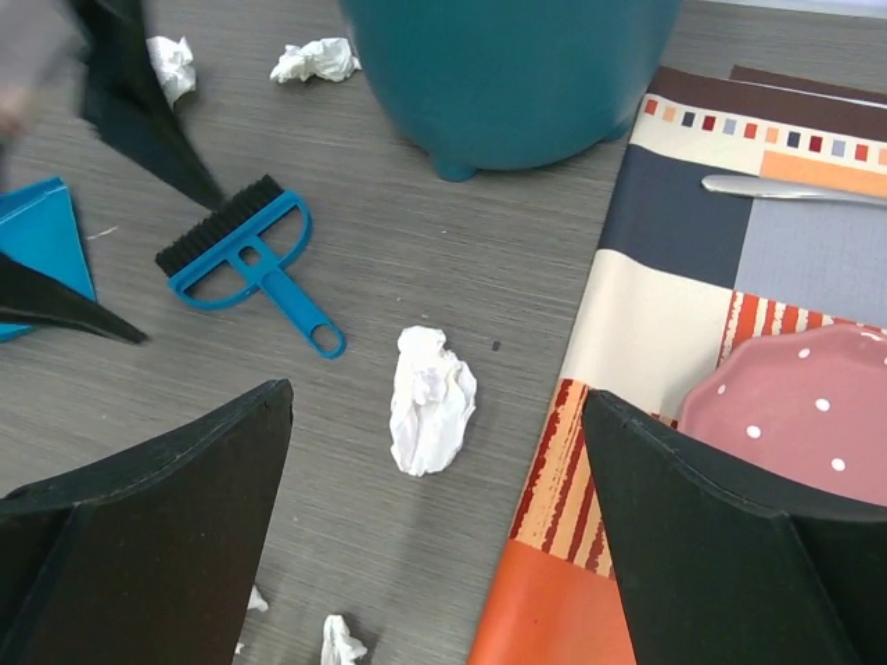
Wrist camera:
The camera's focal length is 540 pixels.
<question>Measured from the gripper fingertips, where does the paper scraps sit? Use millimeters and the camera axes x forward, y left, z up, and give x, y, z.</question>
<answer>(153, 4, -20)</answer>
